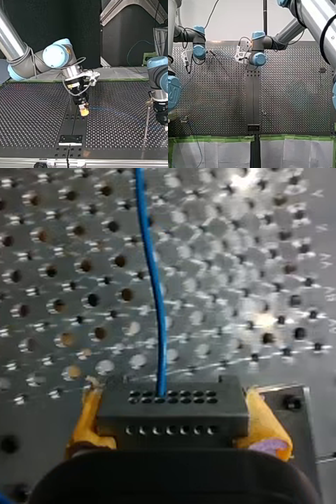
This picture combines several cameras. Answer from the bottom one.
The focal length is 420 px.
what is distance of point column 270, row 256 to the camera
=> 254mm.
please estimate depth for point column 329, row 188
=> 255mm.
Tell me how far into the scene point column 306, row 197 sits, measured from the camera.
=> 253mm.
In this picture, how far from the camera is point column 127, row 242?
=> 245mm.
